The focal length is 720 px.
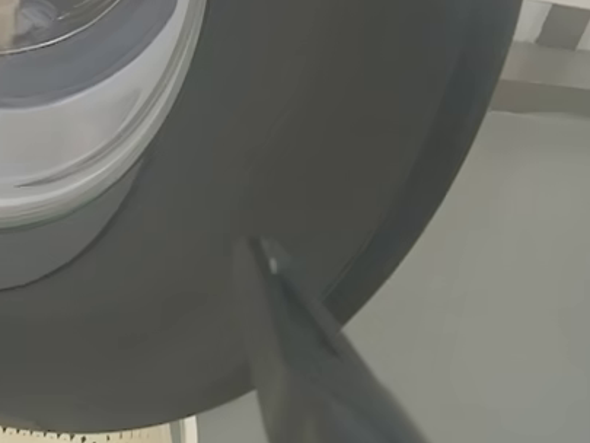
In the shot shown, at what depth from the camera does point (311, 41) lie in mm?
209

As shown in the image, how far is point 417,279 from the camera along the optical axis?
934mm

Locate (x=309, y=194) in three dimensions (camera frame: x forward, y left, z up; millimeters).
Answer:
(230, -4, 8)

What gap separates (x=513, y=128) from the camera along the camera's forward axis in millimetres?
1423

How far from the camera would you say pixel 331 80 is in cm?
21.1

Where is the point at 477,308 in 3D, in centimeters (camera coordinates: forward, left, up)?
(92.9, -20.6, -9.9)

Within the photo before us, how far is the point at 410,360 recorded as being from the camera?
811 mm

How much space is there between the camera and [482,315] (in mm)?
917

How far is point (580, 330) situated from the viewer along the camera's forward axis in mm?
955

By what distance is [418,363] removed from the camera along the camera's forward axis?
2.666ft

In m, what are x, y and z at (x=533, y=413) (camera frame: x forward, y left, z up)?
(0.810, -0.230, -0.189)

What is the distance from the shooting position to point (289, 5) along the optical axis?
0.678 ft
